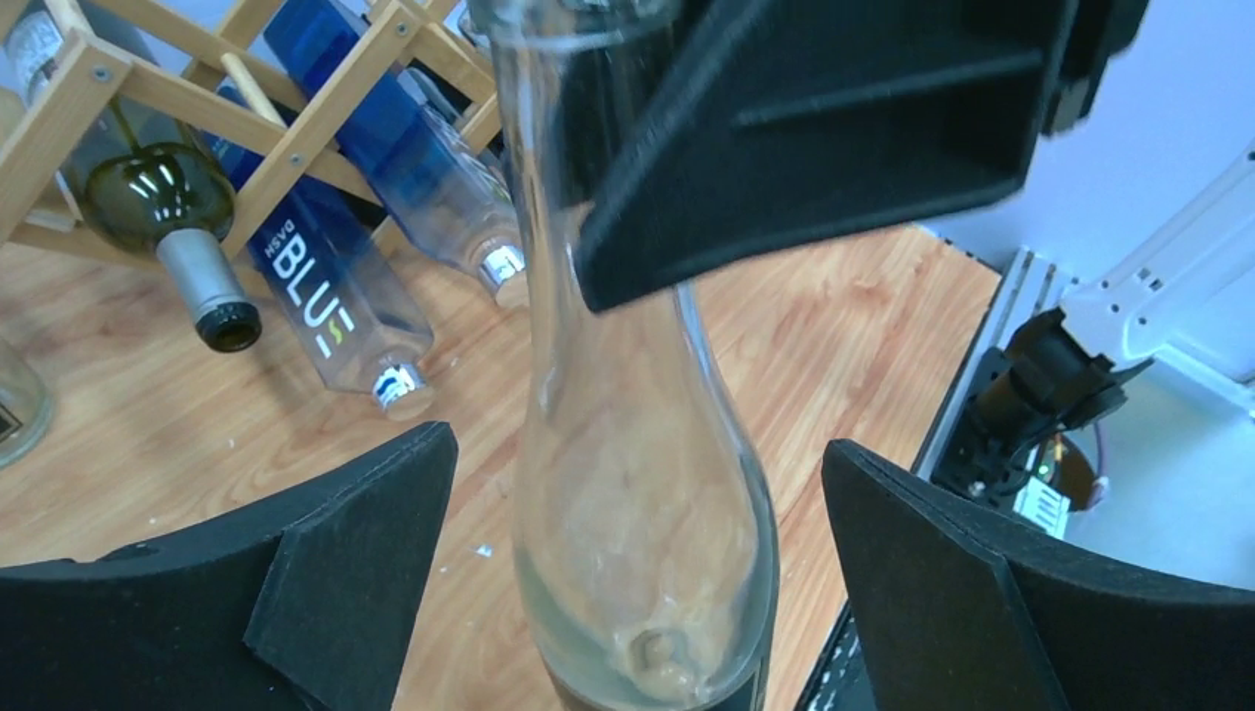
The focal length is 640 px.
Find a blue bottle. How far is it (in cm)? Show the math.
Position in the image: (351, 310)
Opposite edges: (298, 338), (394, 273)
Size in the image = √((394 - 298)² + (338 - 273)²) = 116 px
Physical size ≈ 7.5 cm
Depth = focal length × physical size / size in the image = 640 × 7.5 / 116 = 41.4 cm
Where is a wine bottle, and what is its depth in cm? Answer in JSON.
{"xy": [154, 196], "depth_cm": 33.9}
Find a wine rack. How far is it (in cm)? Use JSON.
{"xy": [102, 73], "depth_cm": 30.1}
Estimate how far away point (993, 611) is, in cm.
7.6
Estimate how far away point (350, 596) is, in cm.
9.6
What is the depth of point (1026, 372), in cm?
51.8
